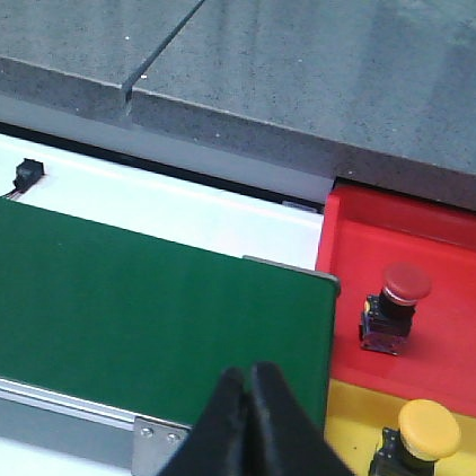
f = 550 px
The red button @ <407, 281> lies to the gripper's right.
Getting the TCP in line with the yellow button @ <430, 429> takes 10.7 centimeters to the right and 14.4 centimeters down.
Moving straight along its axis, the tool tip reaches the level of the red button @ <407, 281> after 30.0 centimeters.
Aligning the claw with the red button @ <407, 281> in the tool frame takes 12.1 centimeters to the right and 9.7 centimeters down.
